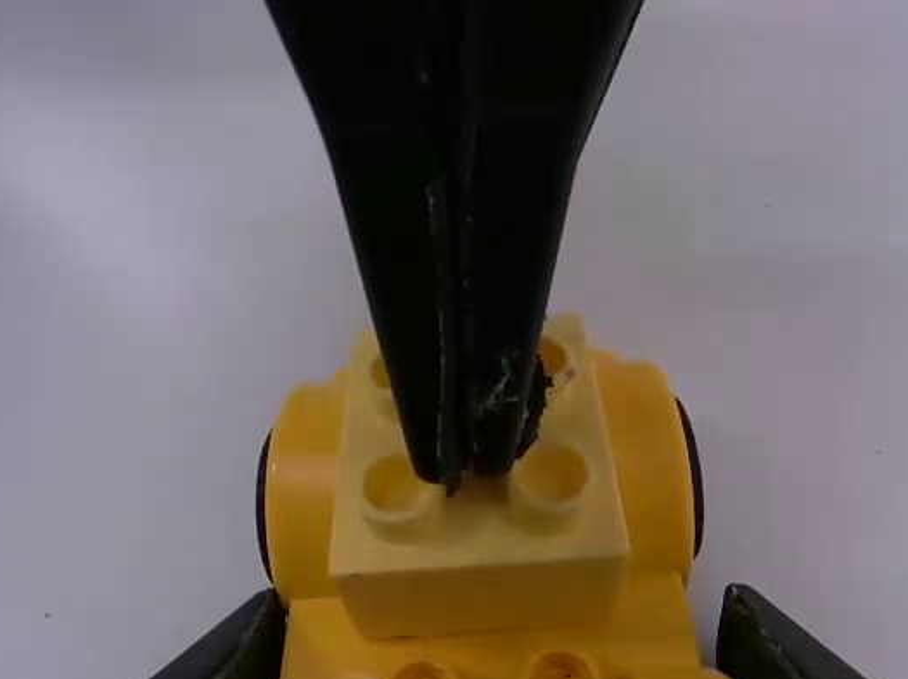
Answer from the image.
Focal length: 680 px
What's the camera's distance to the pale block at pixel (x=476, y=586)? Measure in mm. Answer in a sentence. It's 76 millimeters away.
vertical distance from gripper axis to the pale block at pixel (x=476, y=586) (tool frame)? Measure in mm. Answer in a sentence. Move 19 millimeters up.
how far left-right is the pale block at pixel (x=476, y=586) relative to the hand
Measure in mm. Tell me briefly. Something like 4 millimeters left.
